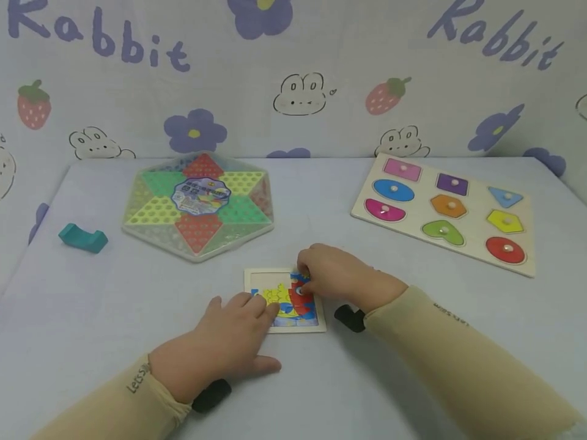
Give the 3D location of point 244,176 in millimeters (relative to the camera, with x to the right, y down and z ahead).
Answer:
(-96, -95, 613)

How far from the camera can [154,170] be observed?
60.6 centimetres

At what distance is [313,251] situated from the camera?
438 mm

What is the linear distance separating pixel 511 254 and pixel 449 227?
9.8cm

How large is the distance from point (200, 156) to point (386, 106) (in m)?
0.38

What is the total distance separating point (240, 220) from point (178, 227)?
0.340 ft

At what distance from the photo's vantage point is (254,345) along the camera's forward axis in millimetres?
364

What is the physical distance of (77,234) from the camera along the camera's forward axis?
1.538ft

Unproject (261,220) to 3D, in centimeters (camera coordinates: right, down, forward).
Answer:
(-5.5, 0.1, 54.3)

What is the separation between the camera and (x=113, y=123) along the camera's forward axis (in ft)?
1.85

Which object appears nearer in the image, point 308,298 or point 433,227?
point 308,298

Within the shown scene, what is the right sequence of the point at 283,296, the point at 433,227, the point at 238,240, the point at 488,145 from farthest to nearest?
the point at 488,145, the point at 433,227, the point at 238,240, the point at 283,296

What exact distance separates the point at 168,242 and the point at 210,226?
0.239 feet

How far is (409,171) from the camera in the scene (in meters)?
0.69

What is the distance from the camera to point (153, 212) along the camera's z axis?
525 mm

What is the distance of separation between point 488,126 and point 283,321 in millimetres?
613

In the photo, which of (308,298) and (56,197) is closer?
(308,298)

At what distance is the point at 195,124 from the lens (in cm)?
59.9

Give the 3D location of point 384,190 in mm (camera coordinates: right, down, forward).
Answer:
(173, -63, 637)

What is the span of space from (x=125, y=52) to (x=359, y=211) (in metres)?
0.48

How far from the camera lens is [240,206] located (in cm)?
56.1

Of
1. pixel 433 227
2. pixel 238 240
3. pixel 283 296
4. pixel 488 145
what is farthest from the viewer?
pixel 488 145
